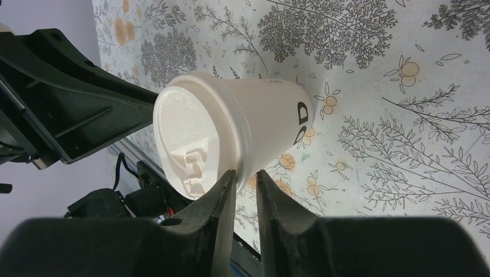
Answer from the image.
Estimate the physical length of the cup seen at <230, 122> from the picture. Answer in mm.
132mm
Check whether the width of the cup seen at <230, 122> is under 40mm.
no
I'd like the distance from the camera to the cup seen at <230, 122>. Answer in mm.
140mm
